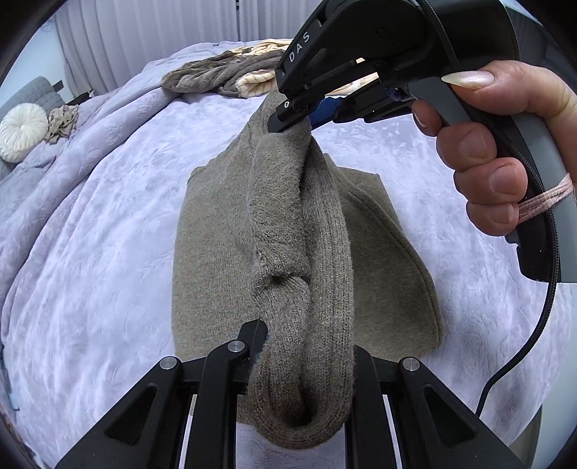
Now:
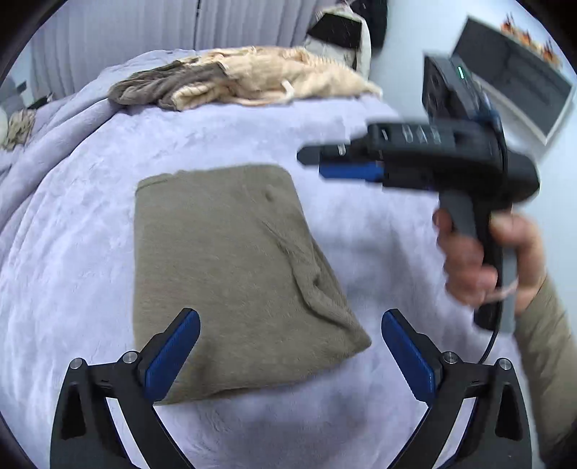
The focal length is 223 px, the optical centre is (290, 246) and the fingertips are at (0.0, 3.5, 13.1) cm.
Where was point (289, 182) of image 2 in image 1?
[378, 182]
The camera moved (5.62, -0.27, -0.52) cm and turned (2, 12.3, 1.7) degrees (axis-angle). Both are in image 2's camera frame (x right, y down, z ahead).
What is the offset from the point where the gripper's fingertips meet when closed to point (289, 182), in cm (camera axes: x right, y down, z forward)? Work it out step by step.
In image 1: (378, 182)
Lens distortion: too large to triangulate
Depth by eye ≈ 27.5 cm
Right of the camera ≈ -0.1 cm
Down from the camera ≈ -8.1 cm
Offset = (right, down, depth) - fingertips = (-0.1, -8.1, 27.5) - (0.0, 3.5, 13.1) = (-0.1, -11.6, 14.4) cm
Between the fingers? no
